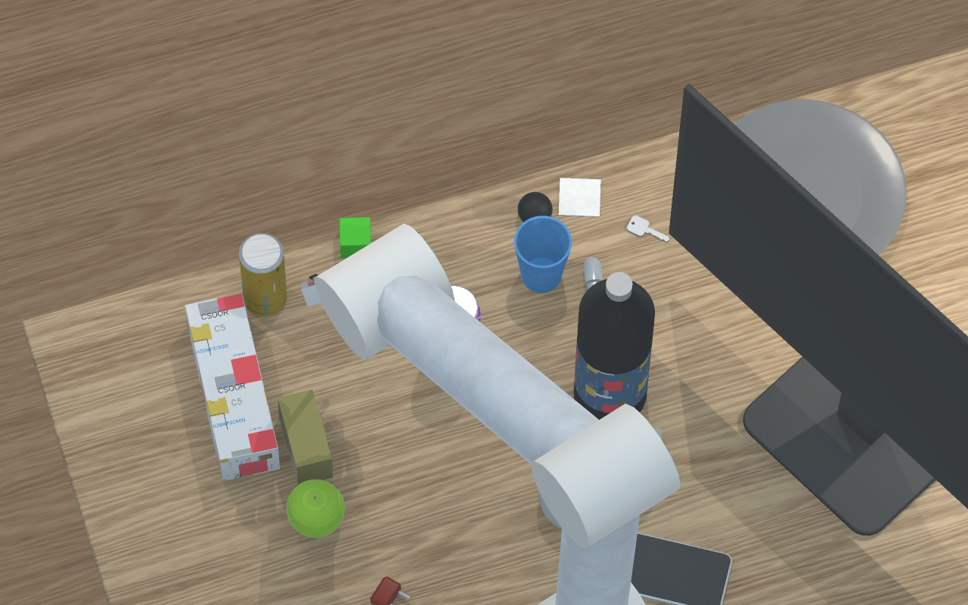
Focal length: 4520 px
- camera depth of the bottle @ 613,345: 5.18m
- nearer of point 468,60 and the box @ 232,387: the box @ 232,387
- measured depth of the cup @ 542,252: 5.47m
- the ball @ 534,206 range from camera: 5.47m
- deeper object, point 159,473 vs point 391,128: point 391,128
